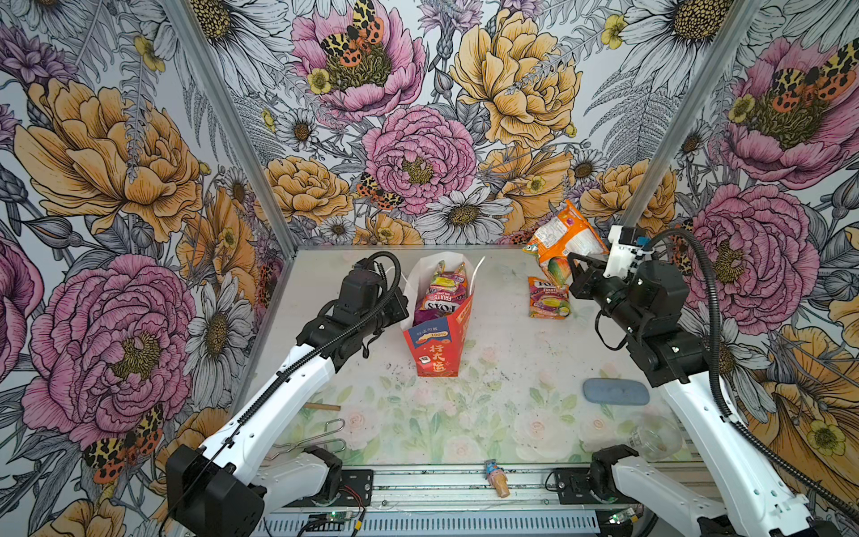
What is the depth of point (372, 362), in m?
0.95
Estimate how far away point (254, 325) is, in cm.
104.2
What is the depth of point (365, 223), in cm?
120.1
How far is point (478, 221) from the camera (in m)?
1.19
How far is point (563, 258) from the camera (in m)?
0.69
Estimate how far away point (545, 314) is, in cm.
103.2
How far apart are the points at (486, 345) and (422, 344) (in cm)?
26.8
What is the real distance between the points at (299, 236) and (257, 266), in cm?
22.4
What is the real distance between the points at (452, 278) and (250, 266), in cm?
63.1
